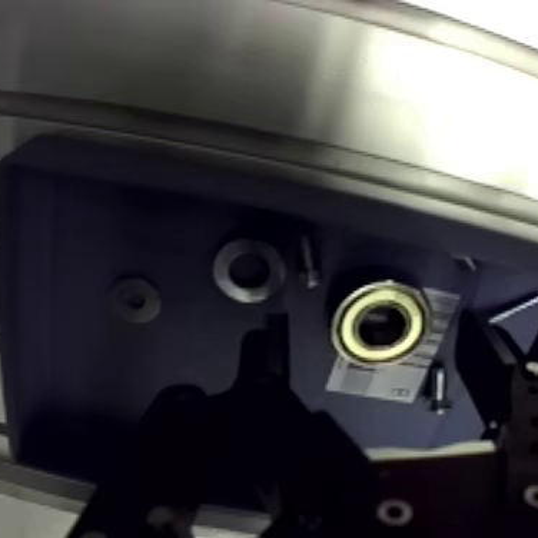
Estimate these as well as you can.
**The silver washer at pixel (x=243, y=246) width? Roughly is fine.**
Roughly 23 mm

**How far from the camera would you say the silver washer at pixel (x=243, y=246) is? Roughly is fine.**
Roughly 174 mm

